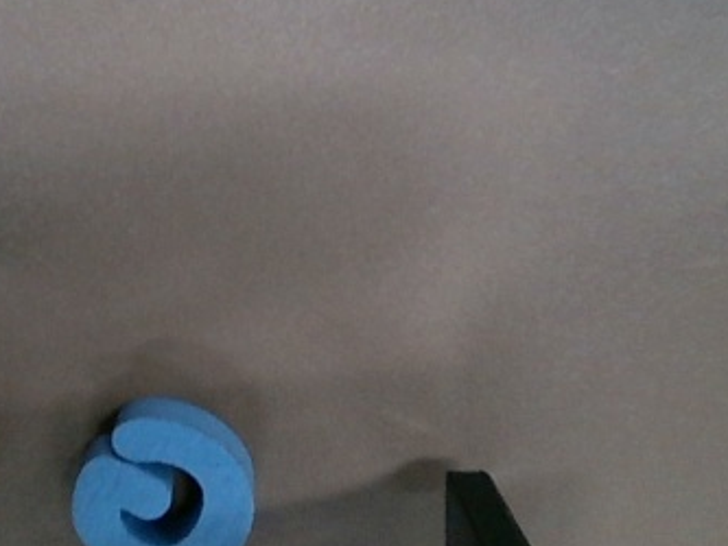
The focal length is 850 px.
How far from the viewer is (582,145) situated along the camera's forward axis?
0.15 meters

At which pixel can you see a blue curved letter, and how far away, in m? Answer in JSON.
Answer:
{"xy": [165, 494], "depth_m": 0.148}

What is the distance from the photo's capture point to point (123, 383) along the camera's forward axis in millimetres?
151

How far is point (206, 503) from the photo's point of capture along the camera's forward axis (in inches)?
5.85

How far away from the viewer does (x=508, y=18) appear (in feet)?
0.46

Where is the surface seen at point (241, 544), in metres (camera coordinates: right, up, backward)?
(-0.022, -0.047, -0.151)

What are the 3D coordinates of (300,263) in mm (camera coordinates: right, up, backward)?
(-11, 2, -148)

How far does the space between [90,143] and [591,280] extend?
8.9cm

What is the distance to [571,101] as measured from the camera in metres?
0.14

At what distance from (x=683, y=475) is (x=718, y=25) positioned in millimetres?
80

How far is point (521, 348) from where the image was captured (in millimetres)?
156

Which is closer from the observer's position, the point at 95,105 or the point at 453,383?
the point at 95,105

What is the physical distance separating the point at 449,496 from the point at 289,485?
0.098 feet

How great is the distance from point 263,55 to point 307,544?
0.09 metres

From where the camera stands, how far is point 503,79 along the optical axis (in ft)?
0.47

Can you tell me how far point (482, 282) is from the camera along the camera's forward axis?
15.2 cm
